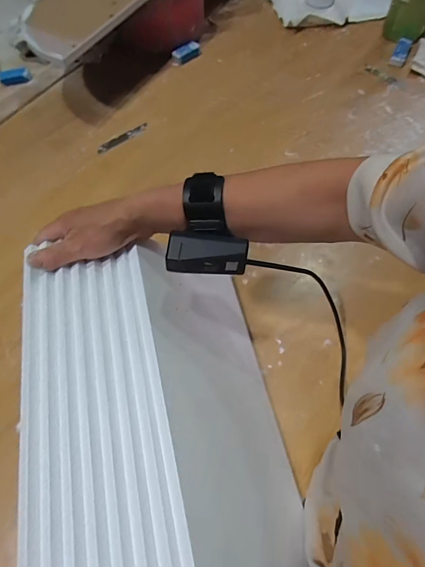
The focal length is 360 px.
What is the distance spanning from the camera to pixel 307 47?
71.5cm

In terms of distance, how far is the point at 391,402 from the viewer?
0.198m

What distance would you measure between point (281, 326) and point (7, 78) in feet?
2.316

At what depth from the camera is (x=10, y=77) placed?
70.9 cm

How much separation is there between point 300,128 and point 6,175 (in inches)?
19.46

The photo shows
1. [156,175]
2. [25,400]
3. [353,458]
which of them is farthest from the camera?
[156,175]

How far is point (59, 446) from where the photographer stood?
292 millimetres

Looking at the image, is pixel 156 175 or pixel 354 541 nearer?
pixel 354 541

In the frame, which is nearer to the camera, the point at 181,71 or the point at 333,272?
the point at 333,272

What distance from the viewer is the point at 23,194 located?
1.940ft

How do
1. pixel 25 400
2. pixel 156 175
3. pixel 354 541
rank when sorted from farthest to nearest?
pixel 156 175 → pixel 25 400 → pixel 354 541

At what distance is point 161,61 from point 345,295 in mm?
640

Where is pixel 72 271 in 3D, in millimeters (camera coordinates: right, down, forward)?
(-135, -13, 364)

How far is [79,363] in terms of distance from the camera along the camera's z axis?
0.321 metres

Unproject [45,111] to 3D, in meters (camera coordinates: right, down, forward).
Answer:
(-0.296, -0.312, 0.661)

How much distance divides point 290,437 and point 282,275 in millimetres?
203

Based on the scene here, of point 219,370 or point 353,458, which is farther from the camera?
point 219,370

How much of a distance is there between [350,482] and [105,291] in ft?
0.833

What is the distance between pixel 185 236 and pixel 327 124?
17.41 inches

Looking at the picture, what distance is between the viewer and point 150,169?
0.599 metres

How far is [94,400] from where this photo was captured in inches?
12.05

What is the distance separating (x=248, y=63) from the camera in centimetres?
70.3

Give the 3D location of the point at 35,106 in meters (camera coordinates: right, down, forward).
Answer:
(-0.316, -0.323, 0.666)
